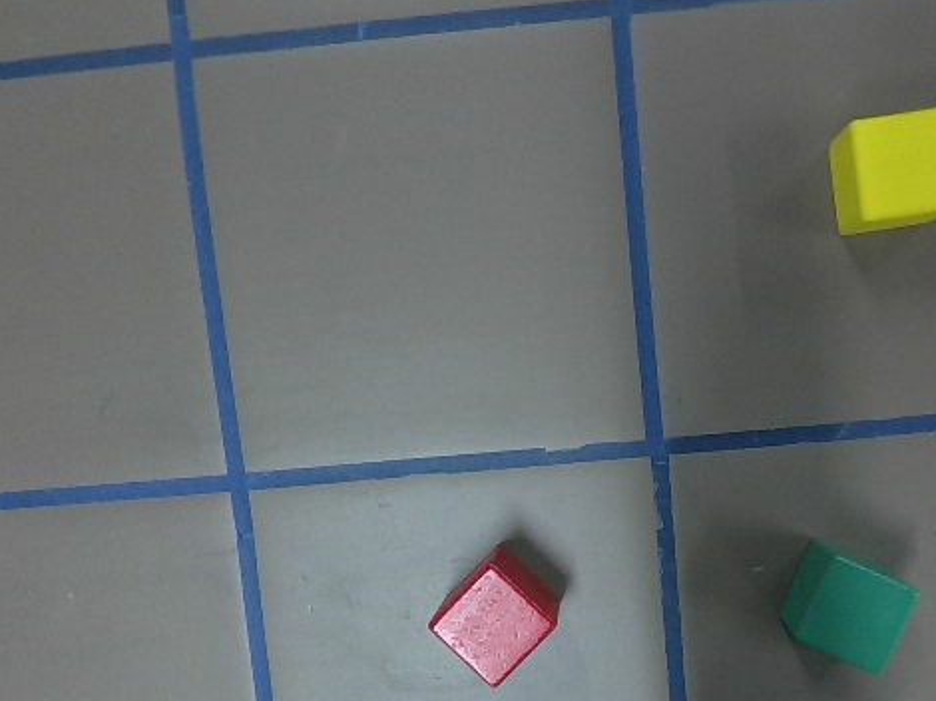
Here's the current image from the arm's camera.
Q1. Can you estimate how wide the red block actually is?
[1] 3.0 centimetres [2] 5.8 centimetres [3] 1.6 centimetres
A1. 2

